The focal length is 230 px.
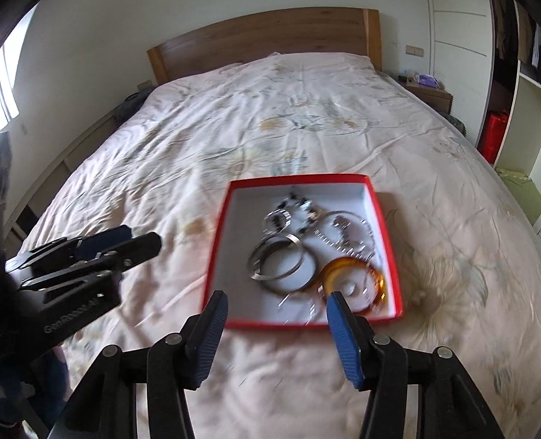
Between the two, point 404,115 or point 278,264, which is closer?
point 278,264

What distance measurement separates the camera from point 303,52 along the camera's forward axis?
1352 millimetres

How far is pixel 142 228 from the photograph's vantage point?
376mm

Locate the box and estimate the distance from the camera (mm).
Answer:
(389, 245), 225 mm

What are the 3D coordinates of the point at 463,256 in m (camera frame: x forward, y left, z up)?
(0.212, -0.253, -0.043)

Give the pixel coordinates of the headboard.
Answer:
(264, 37)

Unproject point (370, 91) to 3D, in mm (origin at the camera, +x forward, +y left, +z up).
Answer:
(727, -389, 518)

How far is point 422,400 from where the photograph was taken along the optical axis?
1.79 inches

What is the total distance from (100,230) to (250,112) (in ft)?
1.77

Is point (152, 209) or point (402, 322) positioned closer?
point (402, 322)

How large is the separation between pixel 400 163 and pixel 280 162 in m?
0.22

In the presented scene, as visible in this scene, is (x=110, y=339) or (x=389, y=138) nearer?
(x=110, y=339)

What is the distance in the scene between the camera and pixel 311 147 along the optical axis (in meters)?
0.43

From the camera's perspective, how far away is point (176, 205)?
1.304 ft

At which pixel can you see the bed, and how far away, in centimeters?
(199, 142), 56.1 centimeters

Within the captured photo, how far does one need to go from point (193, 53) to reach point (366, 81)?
1395mm

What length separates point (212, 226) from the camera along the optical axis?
1.115 feet

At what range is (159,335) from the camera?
234 mm

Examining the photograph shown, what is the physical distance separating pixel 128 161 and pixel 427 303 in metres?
0.80

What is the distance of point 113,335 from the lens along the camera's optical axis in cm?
23.1
